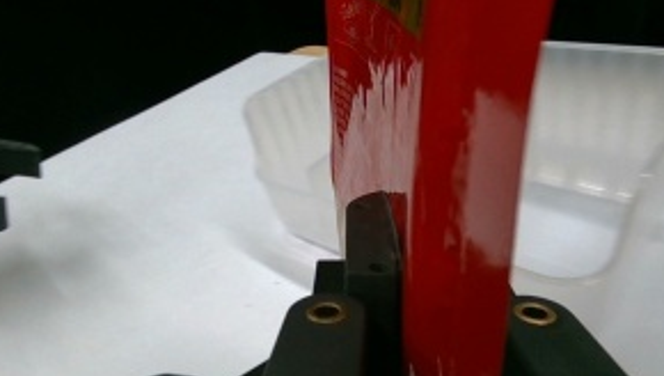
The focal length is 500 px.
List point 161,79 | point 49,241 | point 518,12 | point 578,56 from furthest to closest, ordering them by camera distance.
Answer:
point 161,79 → point 49,241 → point 578,56 → point 518,12

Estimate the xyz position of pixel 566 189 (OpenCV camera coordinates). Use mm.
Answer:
(154, 1, 317)

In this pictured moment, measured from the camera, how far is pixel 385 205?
4.03 inches

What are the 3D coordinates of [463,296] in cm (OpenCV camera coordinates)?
(1.4, 1.2, 5.2)

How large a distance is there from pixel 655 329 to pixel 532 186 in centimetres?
12.8

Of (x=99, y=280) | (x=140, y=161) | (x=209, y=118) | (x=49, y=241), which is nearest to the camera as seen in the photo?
(x=99, y=280)

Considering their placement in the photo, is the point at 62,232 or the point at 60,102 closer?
the point at 62,232

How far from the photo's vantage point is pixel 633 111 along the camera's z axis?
0.907ft

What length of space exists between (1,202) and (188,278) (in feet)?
0.38

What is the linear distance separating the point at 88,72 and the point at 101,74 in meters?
0.03

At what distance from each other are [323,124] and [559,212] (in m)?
0.17

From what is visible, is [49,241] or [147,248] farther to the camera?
[49,241]

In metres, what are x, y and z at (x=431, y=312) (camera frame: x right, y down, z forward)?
(0.012, 0.015, 0.057)

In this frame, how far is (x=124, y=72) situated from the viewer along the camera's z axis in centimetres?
108.5

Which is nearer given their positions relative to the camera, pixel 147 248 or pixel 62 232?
pixel 147 248

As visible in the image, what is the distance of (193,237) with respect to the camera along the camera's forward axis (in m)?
0.37

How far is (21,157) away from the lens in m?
0.35

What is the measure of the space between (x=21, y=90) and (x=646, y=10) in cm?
161.0

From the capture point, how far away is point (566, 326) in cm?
6.8

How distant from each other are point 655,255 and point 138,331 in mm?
299

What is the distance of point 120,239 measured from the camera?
39.4 centimetres

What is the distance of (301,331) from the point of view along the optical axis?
0.07 m

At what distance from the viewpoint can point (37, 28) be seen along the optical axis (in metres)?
0.97
